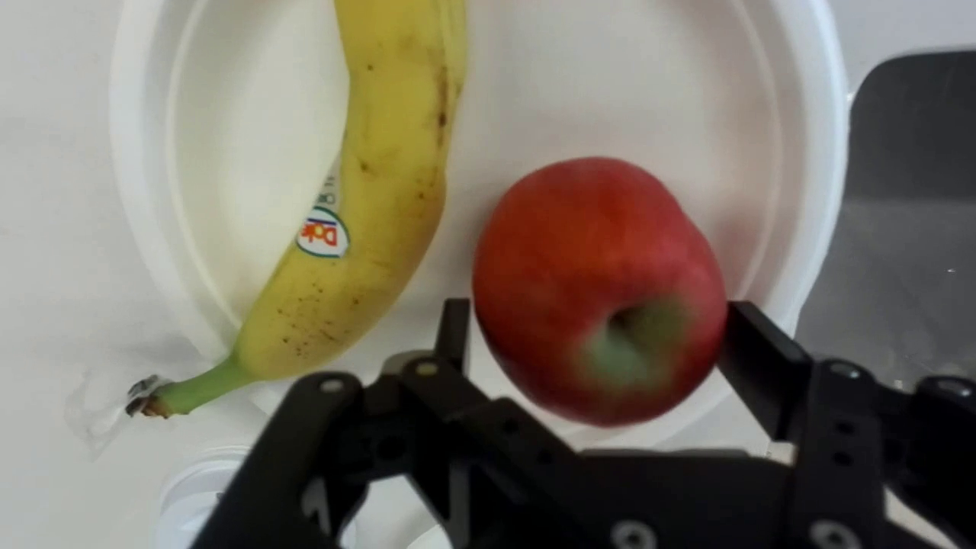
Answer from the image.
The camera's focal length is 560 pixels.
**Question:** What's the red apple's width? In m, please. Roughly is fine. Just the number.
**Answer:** 0.06

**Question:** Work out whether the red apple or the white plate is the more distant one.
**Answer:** white plate

